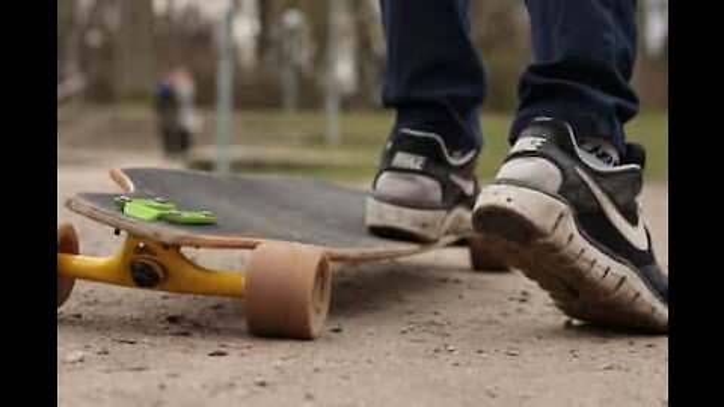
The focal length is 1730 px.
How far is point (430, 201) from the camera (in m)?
1.715
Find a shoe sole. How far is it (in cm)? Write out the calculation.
Location: (566, 260)
Edges: (480, 193), (665, 332)
Apparent size = √((665 − 480)² + (332 − 193)²) = 231 px
Physical size ≈ 19.3 cm
Depth = focal length × physical size ÷ apparent size = 1730 × 19.3 ÷ 231 = 144.5 cm
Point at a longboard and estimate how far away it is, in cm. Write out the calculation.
Location: (239, 222)
Edges: (61, 231), (501, 264)
Apparent size = √((501 − 61)² + (264 − 231)²) = 441 px
Physical size ≈ 37.6 cm
Depth = focal length × physical size ÷ apparent size = 1730 × 37.6 ÷ 441 = 147.5 cm
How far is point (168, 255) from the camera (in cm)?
146.0
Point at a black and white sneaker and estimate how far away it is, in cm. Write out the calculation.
Location: (576, 228)
Edges: (515, 143), (656, 332)
Apparent size = √((656 − 515)² + (332 − 143)²) = 236 px
Physical size ≈ 19.8 cm
Depth = focal length × physical size ÷ apparent size = 1730 × 19.8 ÷ 236 = 145.1 cm
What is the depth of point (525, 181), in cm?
142.4
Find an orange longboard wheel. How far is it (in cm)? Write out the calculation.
Location: (287, 290)
Edges: (284, 336), (291, 243)
Apparent size = √((291 − 284)² + (336 − 243)²) = 93 px
Physical size ≈ 7.6 cm
Depth = focal length × physical size ÷ apparent size = 1730 × 7.6 ÷ 93 = 141.4 cm
